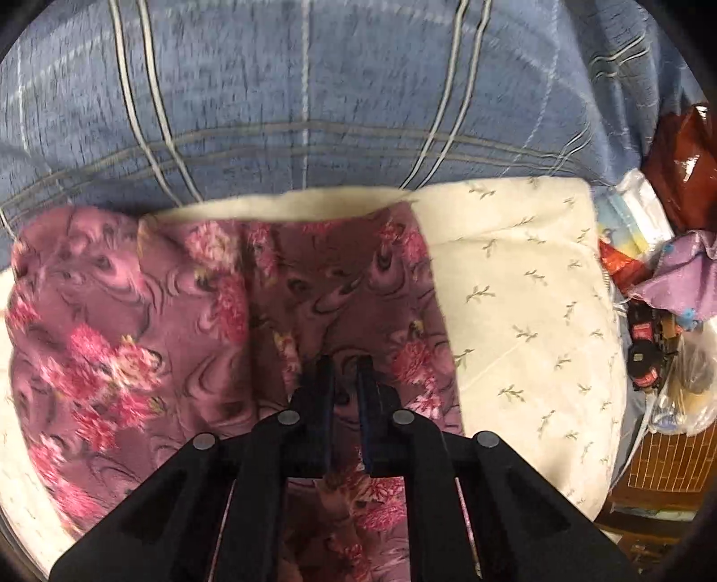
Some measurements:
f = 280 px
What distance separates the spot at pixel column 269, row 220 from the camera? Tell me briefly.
Roughly 6.8 inches from the viewpoint.
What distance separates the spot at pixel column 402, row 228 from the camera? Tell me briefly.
Roughly 6.4 inches from the viewpoint.
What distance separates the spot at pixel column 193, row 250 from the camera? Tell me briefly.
Roughly 6.0 inches from the viewpoint.
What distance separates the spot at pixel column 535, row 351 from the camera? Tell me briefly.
Roughly 7.3 inches from the viewpoint.
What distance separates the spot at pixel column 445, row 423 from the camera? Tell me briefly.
Roughly 5.3 inches from the viewpoint.
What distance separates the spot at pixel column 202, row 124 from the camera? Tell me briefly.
Roughly 4.4 inches from the viewpoint.
